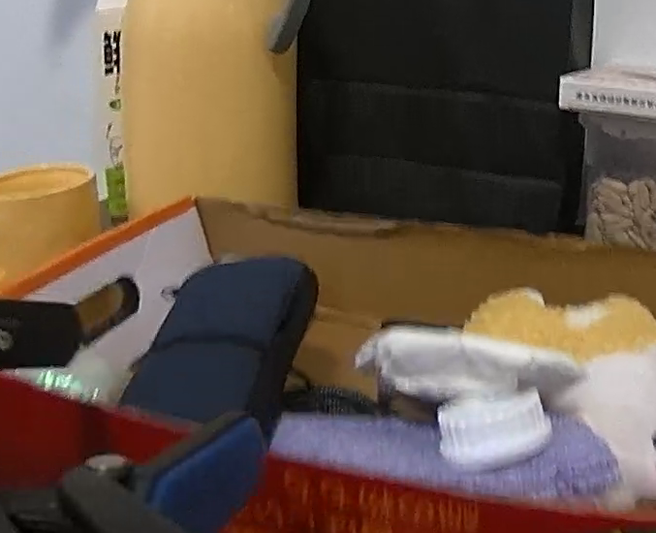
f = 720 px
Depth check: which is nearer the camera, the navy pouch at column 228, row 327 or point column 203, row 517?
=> Point column 203, row 517.
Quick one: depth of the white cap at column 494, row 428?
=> Roughly 9.2 in.
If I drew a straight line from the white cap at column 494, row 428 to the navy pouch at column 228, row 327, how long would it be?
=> Roughly 4.7 in.
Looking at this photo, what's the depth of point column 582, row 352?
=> Roughly 11.7 in.
